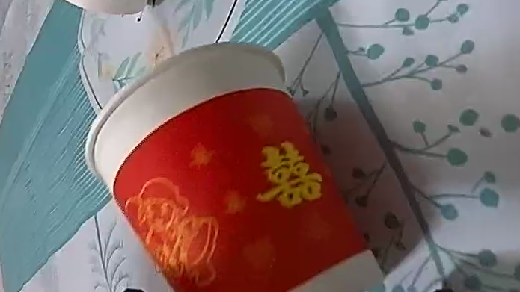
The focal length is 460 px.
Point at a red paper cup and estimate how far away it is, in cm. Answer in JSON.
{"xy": [205, 150], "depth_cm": 11.0}
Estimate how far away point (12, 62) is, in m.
0.485
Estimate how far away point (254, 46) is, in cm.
12.3
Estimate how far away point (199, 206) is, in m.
0.108
